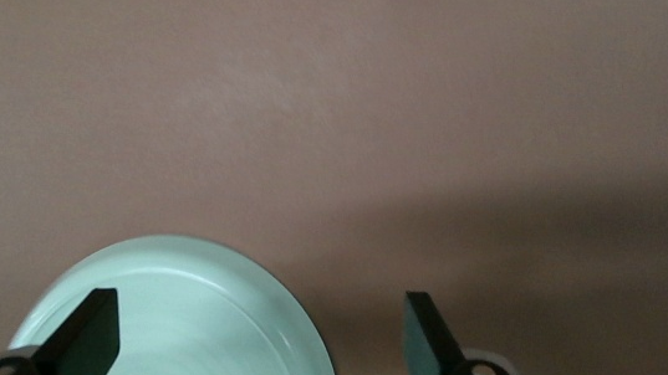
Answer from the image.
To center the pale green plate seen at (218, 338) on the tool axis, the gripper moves 25 mm left and 46 mm down.
